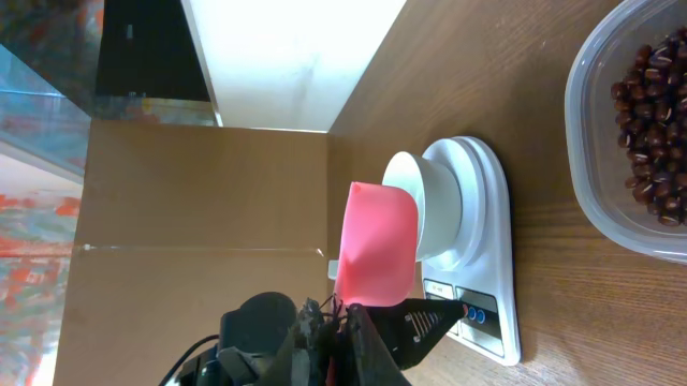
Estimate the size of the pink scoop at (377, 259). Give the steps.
Physical span ≈ 3.8 cm
Edge pixels: (371, 305), (387, 187)
Span in the image = sqrt((387 - 371)^2 + (305 - 187)^2) = 119 px
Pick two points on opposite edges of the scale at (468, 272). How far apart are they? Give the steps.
Physical span ≈ 21.5 cm
Edge pixels: (458, 137), (473, 349)
Span in the image = sqrt((473 - 458)^2 + (349 - 137)^2) = 213 px
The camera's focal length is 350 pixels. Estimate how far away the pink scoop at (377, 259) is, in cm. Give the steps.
Distance = focal length * physical span / span in the image = 350 * 3.8 / 119 = 11.2 cm
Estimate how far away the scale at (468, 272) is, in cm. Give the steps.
Distance = focal length * physical span / span in the image = 350 * 21.5 / 213 = 35.3 cm
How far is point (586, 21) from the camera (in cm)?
25.7
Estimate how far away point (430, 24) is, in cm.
50.3
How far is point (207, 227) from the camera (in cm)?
110.6
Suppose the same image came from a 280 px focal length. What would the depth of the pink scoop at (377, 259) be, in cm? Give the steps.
Distance = focal length * physical span / span in the image = 280 * 3.8 / 119 = 8.9 cm
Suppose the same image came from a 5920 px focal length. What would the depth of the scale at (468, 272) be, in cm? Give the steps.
Distance = focal length * physical span / span in the image = 5920 * 21.5 / 213 = 597.6 cm
